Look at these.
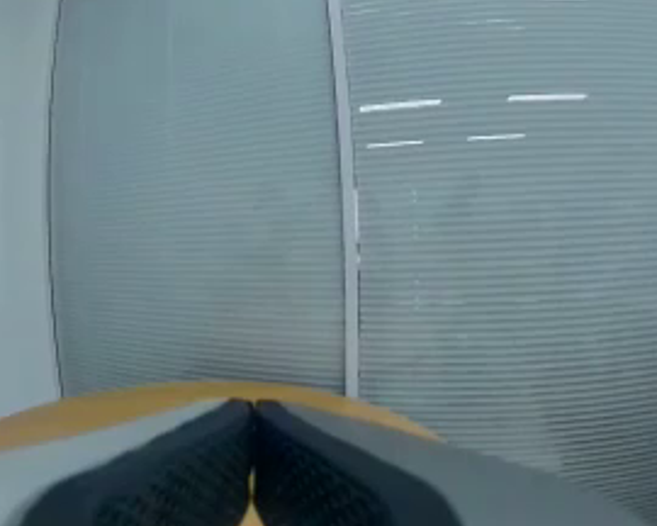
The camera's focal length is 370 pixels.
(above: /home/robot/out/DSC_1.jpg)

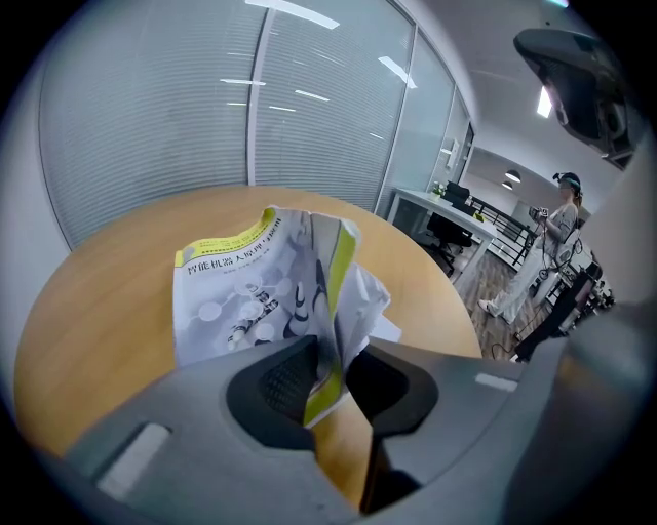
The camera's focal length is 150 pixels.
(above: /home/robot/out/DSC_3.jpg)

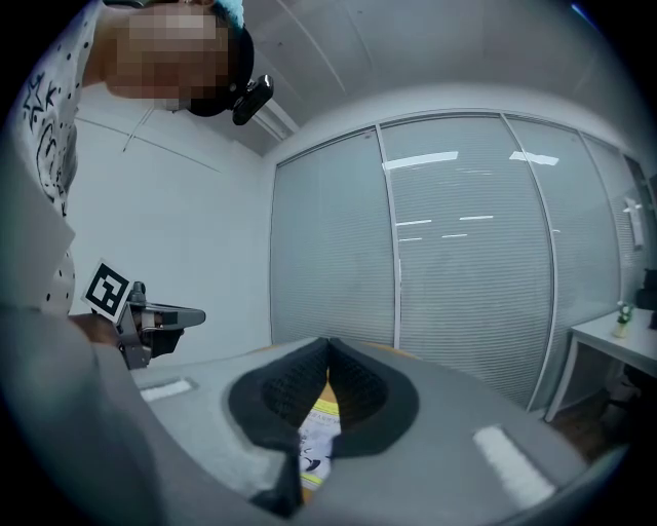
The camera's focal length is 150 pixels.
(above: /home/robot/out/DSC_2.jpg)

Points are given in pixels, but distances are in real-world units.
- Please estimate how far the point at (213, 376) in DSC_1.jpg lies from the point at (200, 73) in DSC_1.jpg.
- approximately 93.2cm
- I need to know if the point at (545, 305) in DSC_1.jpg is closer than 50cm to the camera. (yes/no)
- no
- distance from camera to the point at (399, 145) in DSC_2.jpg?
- approximately 93.6cm
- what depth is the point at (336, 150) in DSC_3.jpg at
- approximately 84.9cm
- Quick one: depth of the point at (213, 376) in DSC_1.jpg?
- approximately 105.5cm
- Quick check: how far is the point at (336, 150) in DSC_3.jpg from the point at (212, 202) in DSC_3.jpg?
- approximately 80.2cm
